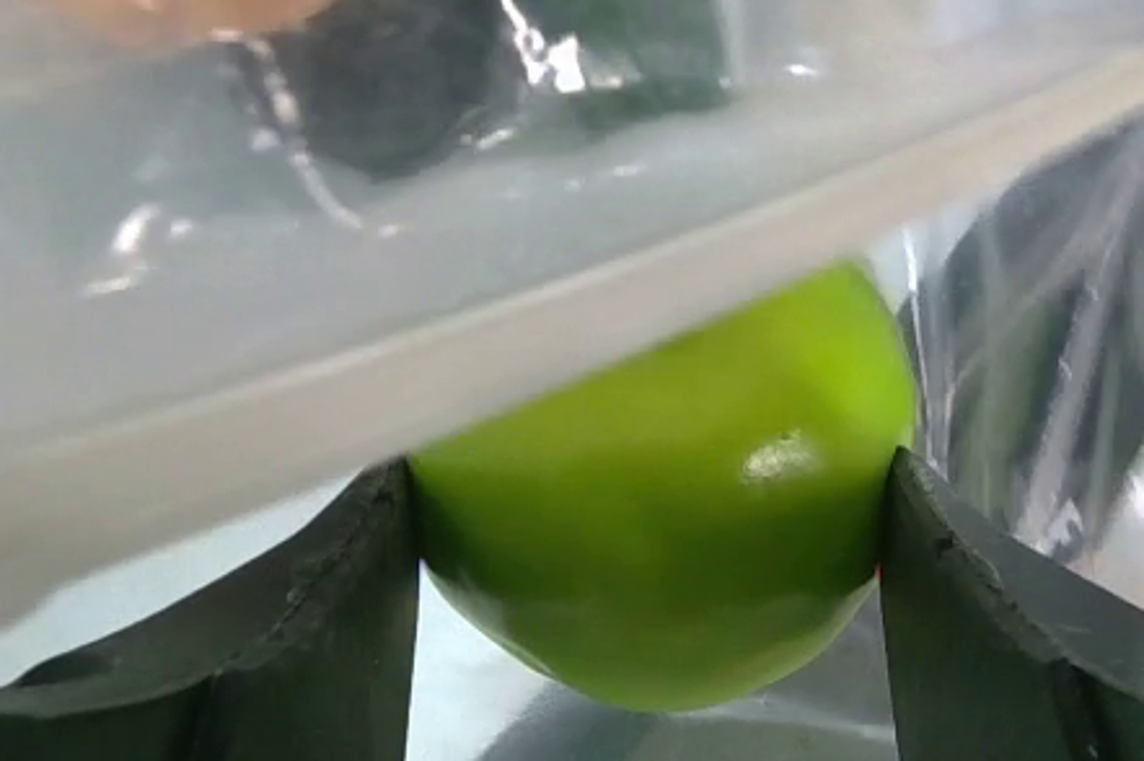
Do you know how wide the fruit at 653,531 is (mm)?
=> It's about 63 mm across.
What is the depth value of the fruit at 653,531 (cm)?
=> 11.8 cm from the camera.
